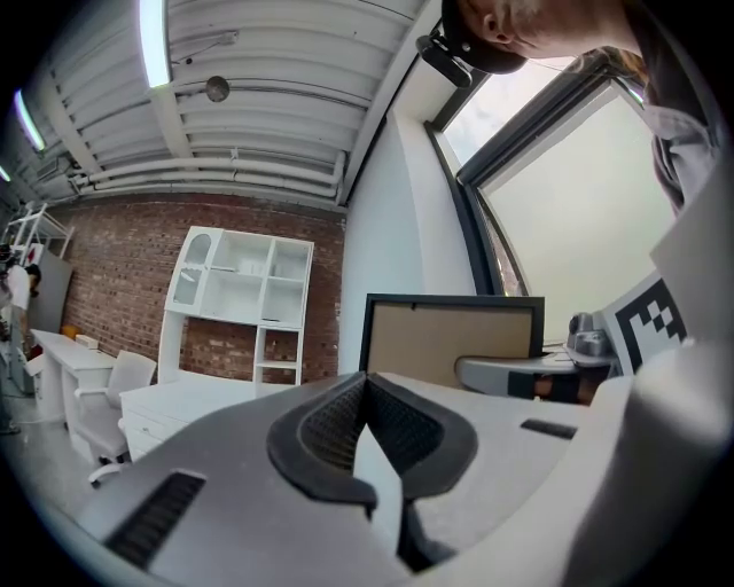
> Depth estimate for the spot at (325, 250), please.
1.630 meters
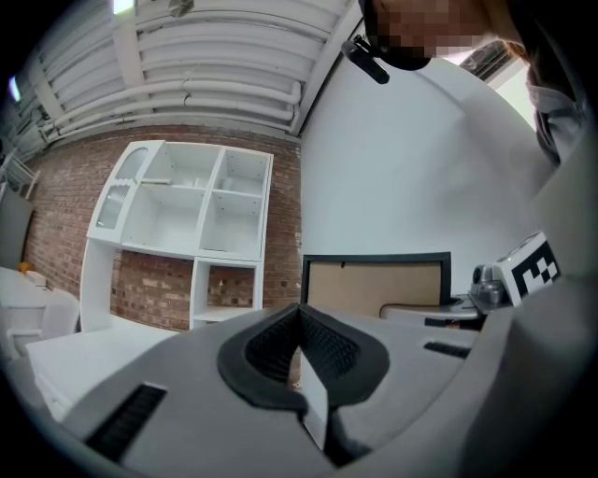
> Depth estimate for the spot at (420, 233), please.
0.282 meters
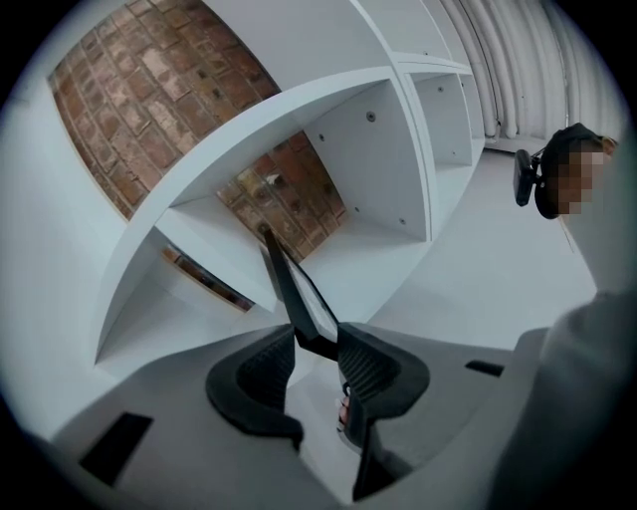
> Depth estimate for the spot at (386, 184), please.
0.224 meters
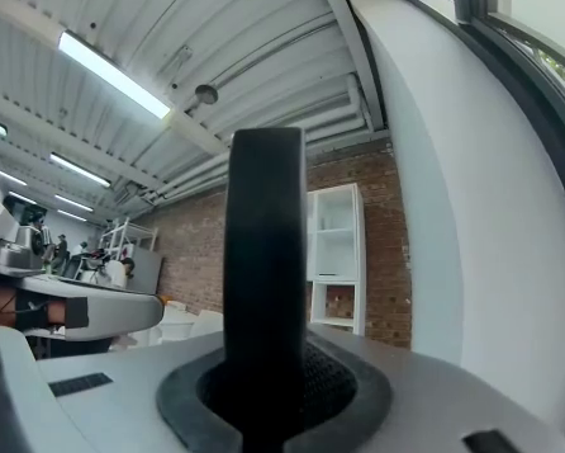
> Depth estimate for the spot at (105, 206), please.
3.923 meters
